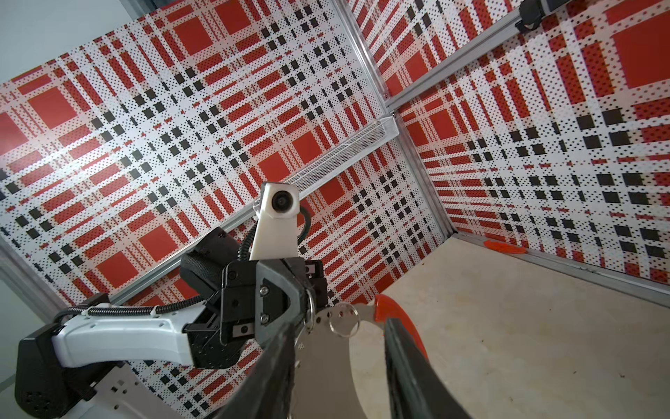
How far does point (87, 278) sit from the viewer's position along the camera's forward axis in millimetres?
605

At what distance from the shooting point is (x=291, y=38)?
678mm

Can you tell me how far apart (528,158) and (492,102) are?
12.9cm

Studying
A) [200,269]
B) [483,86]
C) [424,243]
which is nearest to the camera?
[200,269]

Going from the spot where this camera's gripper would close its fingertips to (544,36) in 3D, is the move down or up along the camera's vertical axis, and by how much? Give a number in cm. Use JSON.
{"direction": "up", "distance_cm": 28.4}

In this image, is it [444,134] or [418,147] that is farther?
[418,147]

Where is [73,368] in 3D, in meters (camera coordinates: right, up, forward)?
(-0.349, -0.201, 0.309)

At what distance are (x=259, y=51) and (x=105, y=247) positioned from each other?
63.6 cm

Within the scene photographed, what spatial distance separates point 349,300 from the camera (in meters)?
0.793

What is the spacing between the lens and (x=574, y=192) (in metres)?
0.442

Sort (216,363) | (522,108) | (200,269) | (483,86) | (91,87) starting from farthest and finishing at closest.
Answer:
(91,87) → (483,86) → (522,108) → (216,363) → (200,269)

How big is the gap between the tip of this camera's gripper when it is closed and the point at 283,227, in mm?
157

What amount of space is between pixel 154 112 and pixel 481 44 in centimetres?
75.2

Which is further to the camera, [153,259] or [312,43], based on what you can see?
[312,43]

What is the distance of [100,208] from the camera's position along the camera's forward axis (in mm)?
599

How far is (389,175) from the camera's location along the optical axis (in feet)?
2.596

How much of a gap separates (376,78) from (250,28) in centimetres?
37.9

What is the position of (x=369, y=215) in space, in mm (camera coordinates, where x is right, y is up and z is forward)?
(101, -33, 786)

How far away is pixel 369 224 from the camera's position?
78.8 cm

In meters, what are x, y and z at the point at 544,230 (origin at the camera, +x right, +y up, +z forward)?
(0.474, -0.056, 0.542)

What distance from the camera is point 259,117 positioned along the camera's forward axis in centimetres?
67.4

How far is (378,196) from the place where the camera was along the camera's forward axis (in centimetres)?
78.7

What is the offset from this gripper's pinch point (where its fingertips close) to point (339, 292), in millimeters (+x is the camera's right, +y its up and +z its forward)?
(2, -223, 687)

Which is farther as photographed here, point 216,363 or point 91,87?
point 91,87

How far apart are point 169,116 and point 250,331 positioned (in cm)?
63.7

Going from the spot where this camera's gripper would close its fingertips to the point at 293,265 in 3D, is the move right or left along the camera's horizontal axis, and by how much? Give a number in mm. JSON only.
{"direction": "left", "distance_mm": 40}

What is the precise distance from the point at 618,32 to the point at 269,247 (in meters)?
0.479
